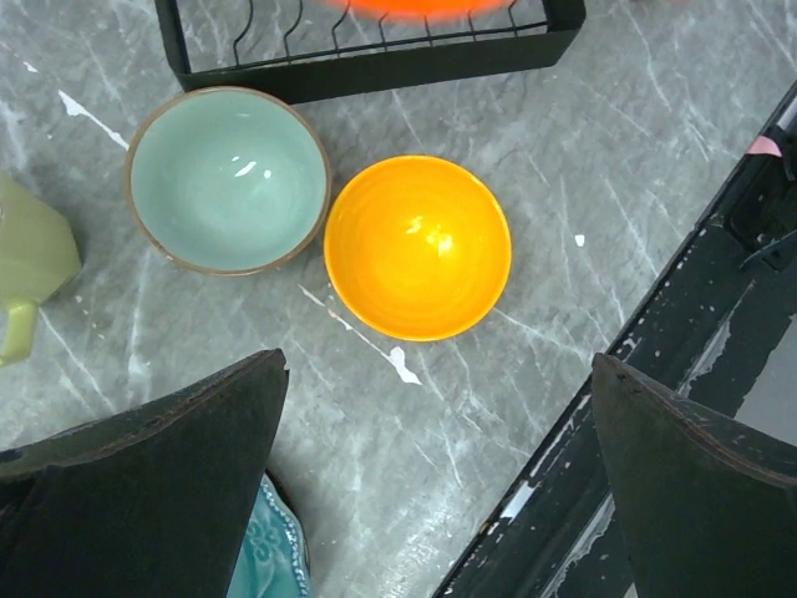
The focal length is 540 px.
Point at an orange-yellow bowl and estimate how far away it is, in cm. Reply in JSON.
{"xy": [416, 246], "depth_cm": 39.0}
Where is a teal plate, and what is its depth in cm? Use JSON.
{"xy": [269, 576], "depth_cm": 33.1}
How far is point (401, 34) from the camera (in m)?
0.43
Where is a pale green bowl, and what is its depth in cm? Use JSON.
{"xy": [226, 162], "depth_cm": 35.8}
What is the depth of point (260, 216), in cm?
36.6
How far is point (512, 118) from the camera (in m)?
0.44
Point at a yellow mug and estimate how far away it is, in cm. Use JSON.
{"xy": [5, 261], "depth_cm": 27.0}
